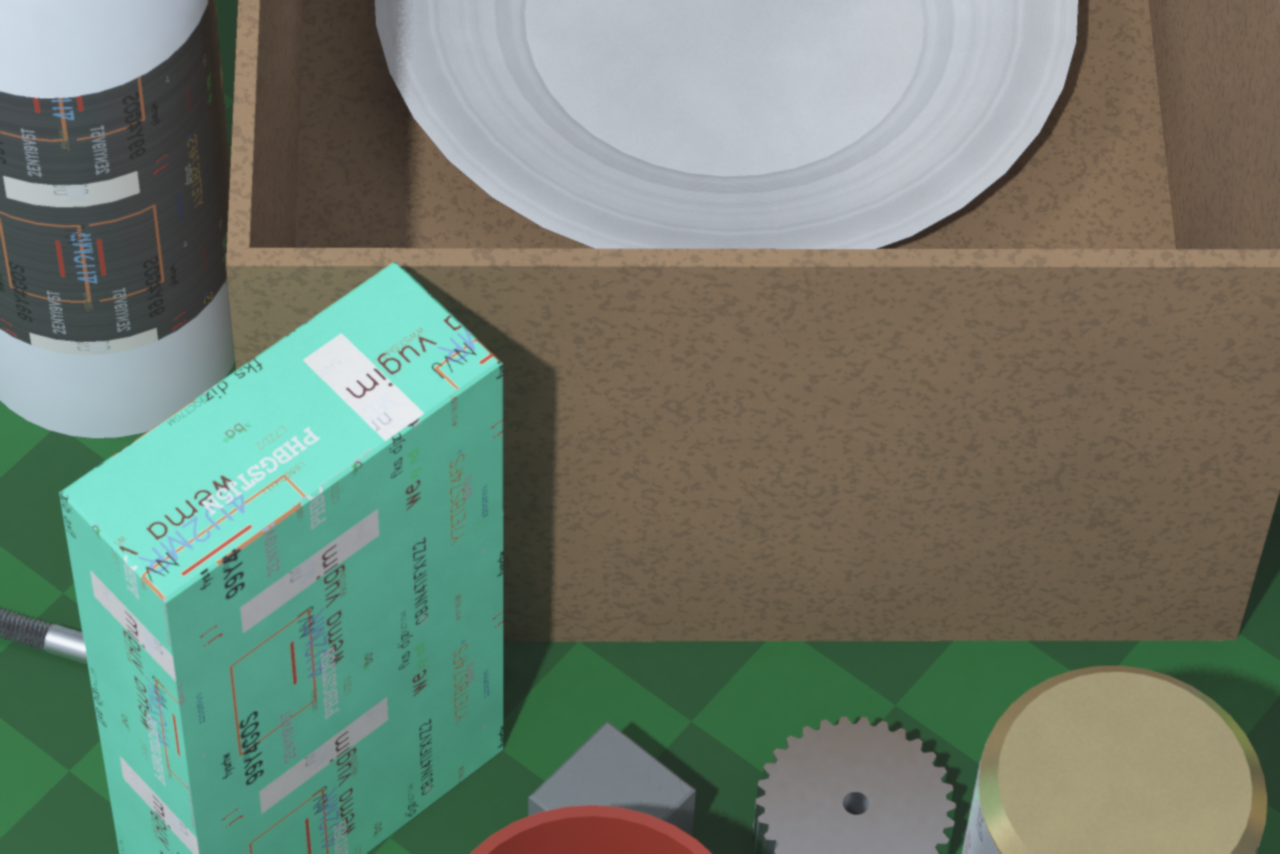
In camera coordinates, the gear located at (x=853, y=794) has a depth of 105.1 centimeters.
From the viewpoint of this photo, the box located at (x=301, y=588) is 93.2 centimeters away.
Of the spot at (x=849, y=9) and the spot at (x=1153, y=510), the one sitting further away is the spot at (x=849, y=9).
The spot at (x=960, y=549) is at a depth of 106.1 centimeters.
